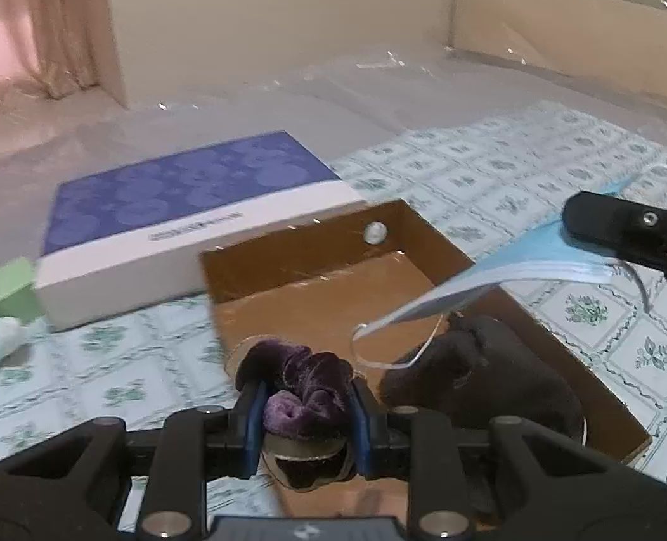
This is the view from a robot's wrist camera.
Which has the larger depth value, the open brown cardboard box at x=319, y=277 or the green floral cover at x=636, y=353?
The open brown cardboard box.
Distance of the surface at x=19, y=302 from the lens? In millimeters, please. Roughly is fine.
427 millimetres.
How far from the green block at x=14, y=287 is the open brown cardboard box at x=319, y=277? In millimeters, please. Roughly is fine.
332 millimetres.
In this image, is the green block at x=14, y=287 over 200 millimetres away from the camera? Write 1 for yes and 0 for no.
1
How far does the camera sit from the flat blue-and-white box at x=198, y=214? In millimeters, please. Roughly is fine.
494 millimetres.
